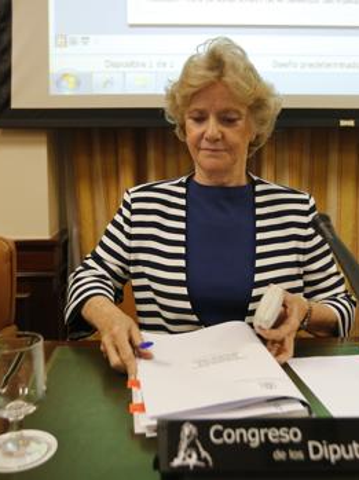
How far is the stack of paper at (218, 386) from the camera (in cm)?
79.6
